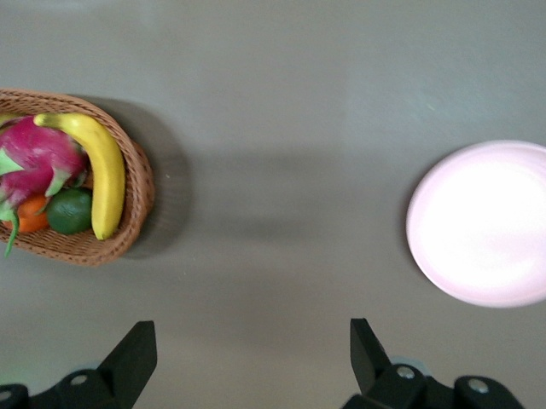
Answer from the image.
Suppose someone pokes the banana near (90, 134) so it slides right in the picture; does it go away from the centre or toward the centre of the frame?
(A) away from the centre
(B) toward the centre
(B) toward the centre
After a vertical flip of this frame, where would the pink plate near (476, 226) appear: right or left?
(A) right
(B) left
(A) right
